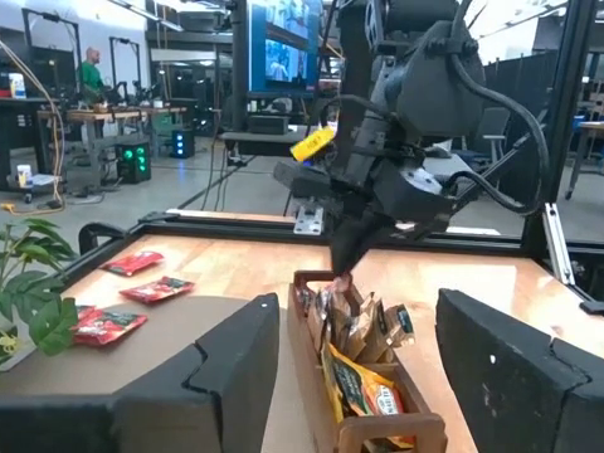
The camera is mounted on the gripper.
Question: Could you estimate how much farther point [55, 29] is from the camera than point [490, 251]? Tell me briefly.
Answer: By about 3459 mm.

Question: Which object, point [410, 246] or point [72, 72], has more distance to the camera? Tell me briefly.
Answer: The farther one is point [72, 72].

Question: Need to know the nearer one: point [248, 32] or point [503, 73]. Tell me briefly.
Answer: That would be point [248, 32].

